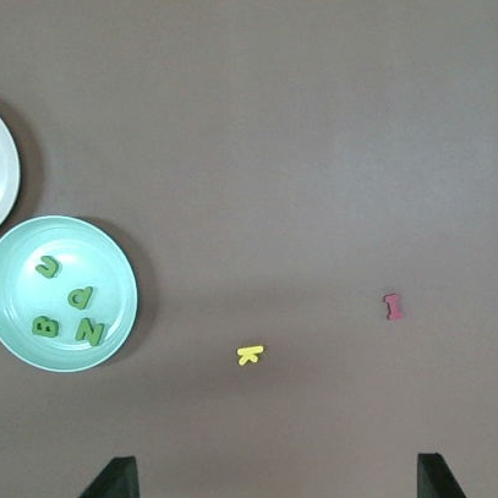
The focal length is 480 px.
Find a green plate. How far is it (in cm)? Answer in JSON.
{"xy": [58, 282], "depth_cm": 60.7}
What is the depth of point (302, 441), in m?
0.64
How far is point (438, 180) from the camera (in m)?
0.59
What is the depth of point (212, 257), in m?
0.61
